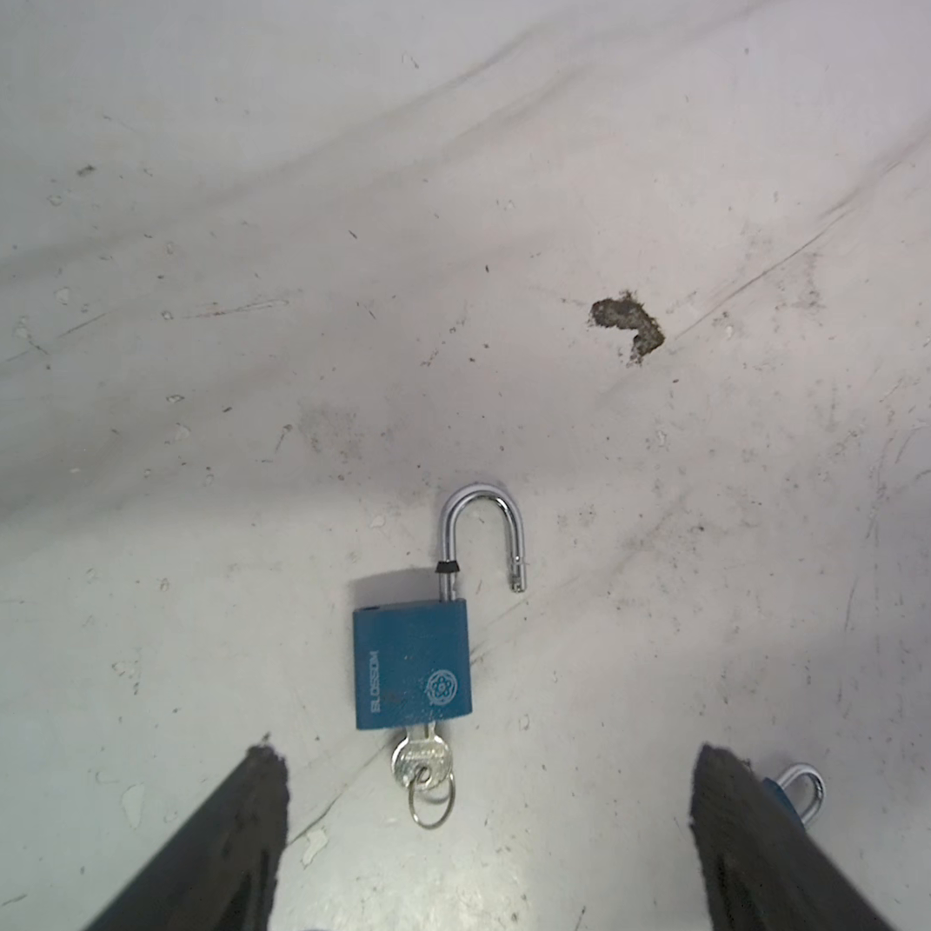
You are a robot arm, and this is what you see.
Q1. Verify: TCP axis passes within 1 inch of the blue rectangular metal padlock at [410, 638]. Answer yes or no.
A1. no

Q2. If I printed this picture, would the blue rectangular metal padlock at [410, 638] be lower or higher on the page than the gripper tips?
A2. higher

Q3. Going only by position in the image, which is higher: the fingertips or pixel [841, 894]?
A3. the fingertips

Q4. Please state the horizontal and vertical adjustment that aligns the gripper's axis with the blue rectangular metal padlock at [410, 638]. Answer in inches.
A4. 1.0 inches left, 1.9 inches down

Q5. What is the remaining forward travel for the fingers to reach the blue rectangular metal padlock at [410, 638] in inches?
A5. roughly 3.3 inches

